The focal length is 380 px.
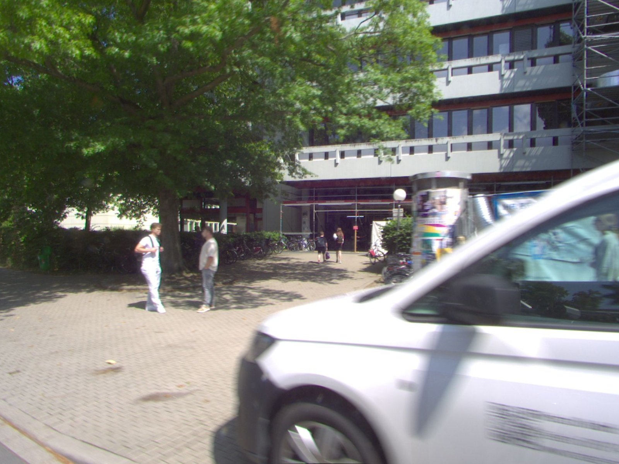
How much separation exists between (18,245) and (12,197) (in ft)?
59.4

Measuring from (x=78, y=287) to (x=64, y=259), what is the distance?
7.58 metres

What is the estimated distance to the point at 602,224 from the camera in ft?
4.34

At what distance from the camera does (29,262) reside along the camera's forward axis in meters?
18.6

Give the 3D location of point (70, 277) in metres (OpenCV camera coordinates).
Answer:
(-8.24, 1.52, 13.35)

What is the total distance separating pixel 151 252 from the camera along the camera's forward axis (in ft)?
25.9

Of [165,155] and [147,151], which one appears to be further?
[165,155]

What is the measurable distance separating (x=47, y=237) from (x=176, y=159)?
8248 millimetres

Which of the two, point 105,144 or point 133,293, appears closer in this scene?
point 105,144

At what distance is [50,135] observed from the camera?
9607 mm

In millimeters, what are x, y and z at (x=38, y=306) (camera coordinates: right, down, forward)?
(-5811, 1541, 8337)

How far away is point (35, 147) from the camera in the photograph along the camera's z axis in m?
9.11

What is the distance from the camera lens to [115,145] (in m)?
9.90

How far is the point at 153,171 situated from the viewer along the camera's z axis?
34.9 feet

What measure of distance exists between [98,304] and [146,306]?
118 cm

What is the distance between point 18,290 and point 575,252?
12.8 m

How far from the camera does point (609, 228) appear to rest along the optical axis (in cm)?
131

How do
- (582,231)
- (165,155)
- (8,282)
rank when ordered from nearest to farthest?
(582,231) < (165,155) < (8,282)

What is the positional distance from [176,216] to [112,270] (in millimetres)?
4759

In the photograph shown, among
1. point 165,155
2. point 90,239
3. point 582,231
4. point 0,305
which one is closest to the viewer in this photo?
point 582,231

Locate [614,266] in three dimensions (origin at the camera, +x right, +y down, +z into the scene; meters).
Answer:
(1.09, 0.12, 1.31)

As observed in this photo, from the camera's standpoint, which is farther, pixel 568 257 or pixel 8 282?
pixel 8 282

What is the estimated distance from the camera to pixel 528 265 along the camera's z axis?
1.39 metres
